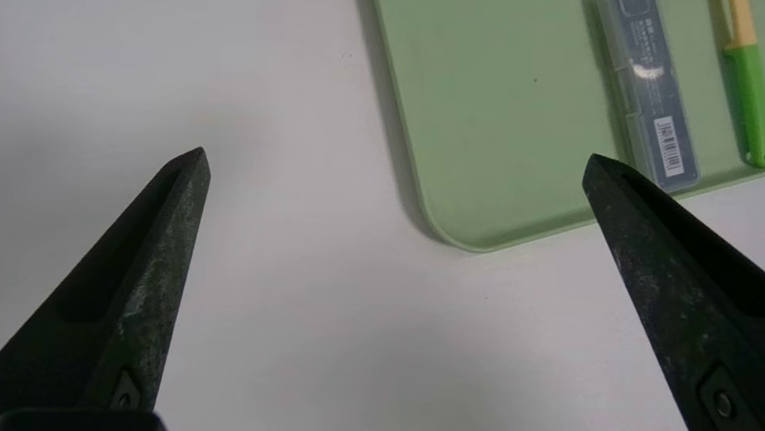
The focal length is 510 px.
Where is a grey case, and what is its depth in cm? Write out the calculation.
Pixel: (647, 82)
Endpoints: (619, 93), (676, 79)
Size in the image = sqrt((676 - 619)**2 + (93 - 79)**2) = 59 px
Real size ~ 3.5 cm
Depth = focal length * real size / size in the image = 510 * 3.5 / 59 = 30.3 cm
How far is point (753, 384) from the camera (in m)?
0.07
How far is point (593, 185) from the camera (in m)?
0.12
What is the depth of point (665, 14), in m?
0.31
